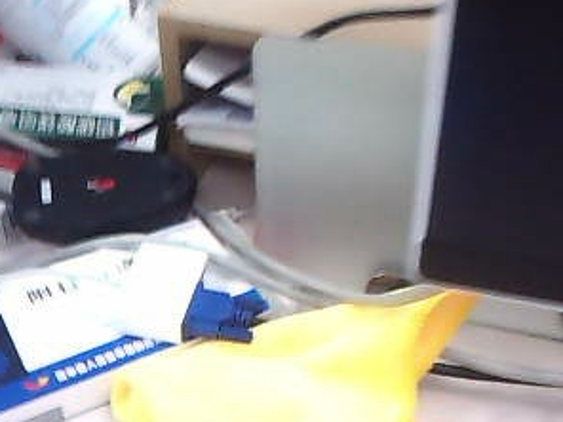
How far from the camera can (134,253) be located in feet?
1.676

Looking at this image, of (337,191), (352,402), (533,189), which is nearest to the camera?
(533,189)

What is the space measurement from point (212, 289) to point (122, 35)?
231mm

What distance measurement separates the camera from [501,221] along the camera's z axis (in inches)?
9.46

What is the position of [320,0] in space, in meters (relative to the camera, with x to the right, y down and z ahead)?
(0.024, -0.132, 0.544)

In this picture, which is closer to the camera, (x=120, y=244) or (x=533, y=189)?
(x=533, y=189)

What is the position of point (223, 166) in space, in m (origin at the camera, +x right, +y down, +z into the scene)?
(-0.038, -0.030, 0.568)

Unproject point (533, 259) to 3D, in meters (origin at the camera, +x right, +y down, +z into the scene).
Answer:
(0.070, 0.014, 0.245)

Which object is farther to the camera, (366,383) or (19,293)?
(19,293)

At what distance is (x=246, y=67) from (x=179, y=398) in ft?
0.666

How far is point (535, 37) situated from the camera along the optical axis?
0.685 ft

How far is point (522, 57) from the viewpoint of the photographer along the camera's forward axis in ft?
0.697

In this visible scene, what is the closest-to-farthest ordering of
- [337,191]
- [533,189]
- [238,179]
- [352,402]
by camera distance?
1. [533,189]
2. [352,402]
3. [337,191]
4. [238,179]

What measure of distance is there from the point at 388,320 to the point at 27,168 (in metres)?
0.255

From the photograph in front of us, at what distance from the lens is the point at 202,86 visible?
53.9cm

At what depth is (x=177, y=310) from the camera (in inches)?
17.74

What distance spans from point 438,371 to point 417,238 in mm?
220

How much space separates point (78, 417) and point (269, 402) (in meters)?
0.100

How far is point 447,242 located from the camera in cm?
24.9

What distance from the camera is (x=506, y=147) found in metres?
0.227

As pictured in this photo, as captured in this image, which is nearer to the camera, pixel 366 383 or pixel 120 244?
pixel 366 383

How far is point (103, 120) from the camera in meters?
0.563

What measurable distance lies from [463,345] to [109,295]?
19.7 cm
